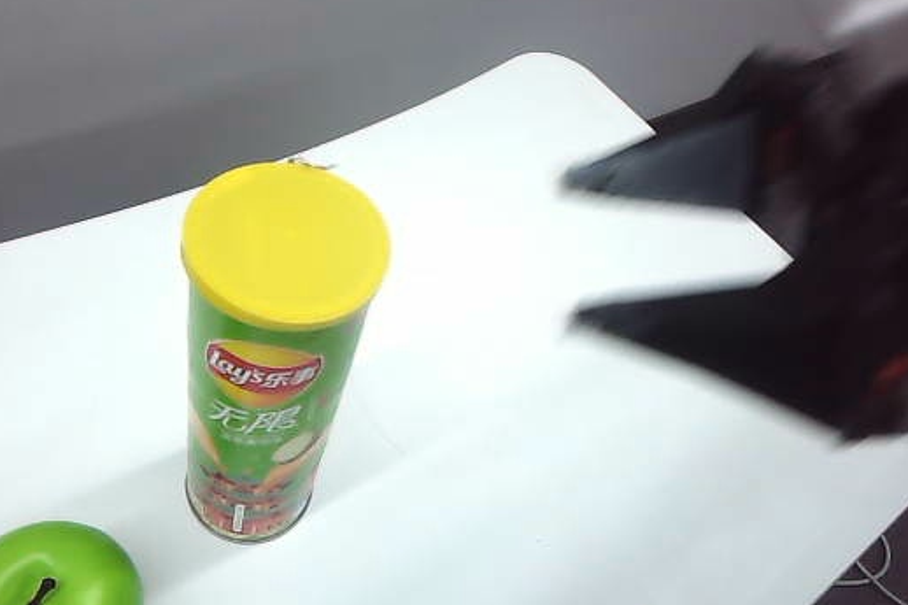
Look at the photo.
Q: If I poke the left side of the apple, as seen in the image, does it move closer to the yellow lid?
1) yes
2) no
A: 1) yes
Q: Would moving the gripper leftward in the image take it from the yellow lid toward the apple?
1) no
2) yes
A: 2) yes
